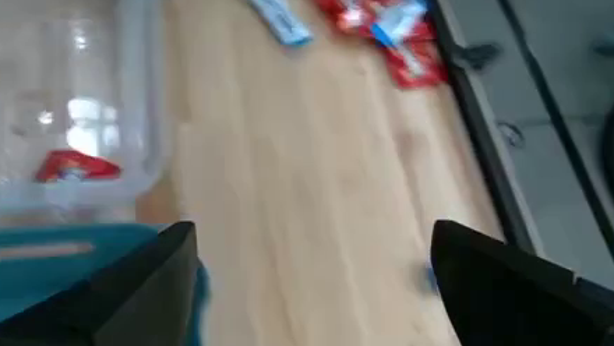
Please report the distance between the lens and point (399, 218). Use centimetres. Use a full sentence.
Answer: The distance from the camera to point (399, 218) is 45.3 centimetres.
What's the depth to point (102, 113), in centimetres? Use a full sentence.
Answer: Point (102, 113) is at a depth of 38.8 centimetres.
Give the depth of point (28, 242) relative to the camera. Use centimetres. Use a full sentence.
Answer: The distance from the camera to point (28, 242) is 23.9 centimetres.
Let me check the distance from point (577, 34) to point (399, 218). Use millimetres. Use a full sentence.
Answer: From point (577, 34) to point (399, 218) it is 2264 millimetres.
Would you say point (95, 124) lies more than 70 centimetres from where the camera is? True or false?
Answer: False
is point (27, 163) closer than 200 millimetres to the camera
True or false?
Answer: False
